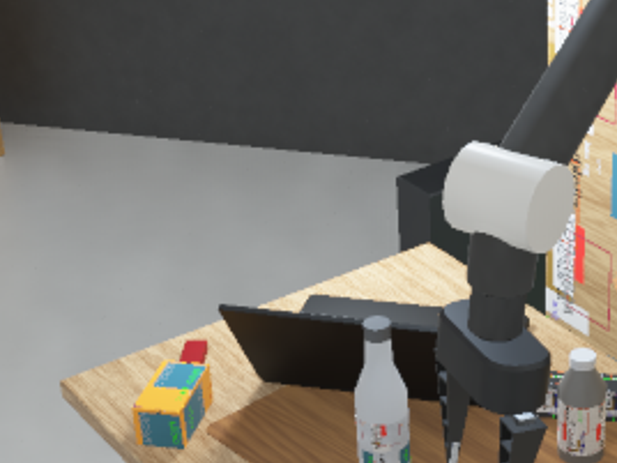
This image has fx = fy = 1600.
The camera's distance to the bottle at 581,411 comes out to 1.84 m.
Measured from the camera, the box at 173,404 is 1.96 m away.
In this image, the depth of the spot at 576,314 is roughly 2.54 m.
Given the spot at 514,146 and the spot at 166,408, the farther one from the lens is the spot at 166,408.
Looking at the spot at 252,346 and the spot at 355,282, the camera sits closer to the spot at 252,346.
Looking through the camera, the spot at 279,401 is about 2.05 m away.
